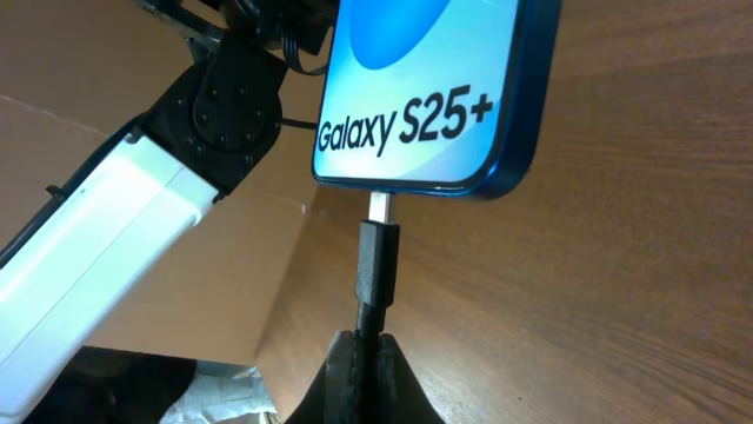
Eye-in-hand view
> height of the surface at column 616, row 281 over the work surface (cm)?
Its height is 0.0 centimetres.
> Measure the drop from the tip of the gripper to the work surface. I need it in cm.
The drop is 29.0 centimetres.
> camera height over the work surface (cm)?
The camera is at 35.0 centimetres.
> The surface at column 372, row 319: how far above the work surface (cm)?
Its height is 29.7 centimetres.
